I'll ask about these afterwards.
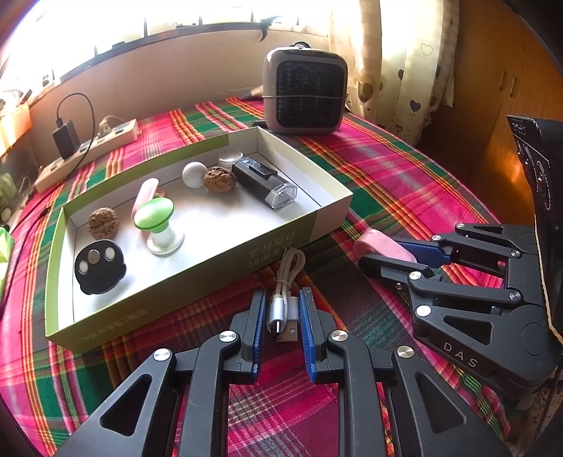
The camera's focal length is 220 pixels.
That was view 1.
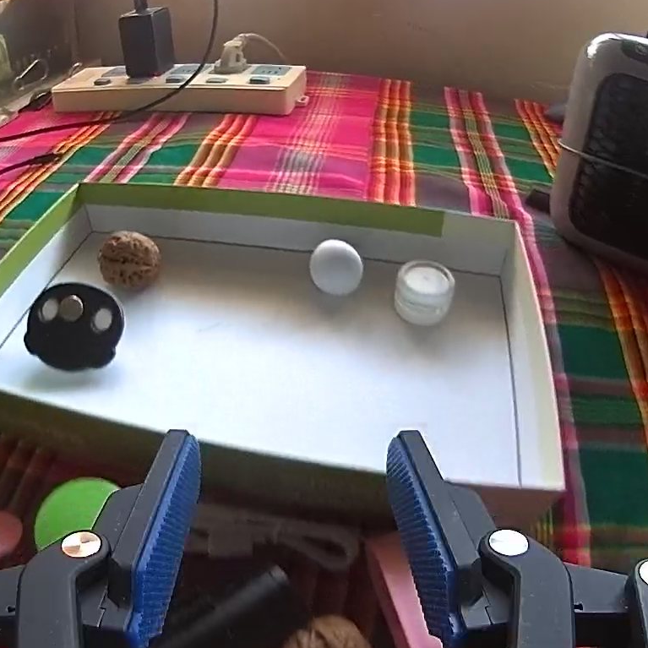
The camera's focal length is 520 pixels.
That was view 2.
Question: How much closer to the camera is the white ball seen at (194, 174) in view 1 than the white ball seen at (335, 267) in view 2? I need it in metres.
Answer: 0.052 m.

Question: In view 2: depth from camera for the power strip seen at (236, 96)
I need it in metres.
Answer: About 0.426 m.

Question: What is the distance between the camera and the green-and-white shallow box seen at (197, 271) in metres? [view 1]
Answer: About 0.110 m.

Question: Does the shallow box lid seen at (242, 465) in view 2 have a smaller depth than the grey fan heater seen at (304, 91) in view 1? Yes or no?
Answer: Yes.

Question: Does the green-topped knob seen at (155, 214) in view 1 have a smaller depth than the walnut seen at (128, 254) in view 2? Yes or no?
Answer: Yes.

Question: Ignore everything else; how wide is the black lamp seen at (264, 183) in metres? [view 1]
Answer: About 0.027 m.

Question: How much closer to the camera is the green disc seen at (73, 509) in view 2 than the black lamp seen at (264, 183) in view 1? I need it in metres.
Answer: 0.039 m.

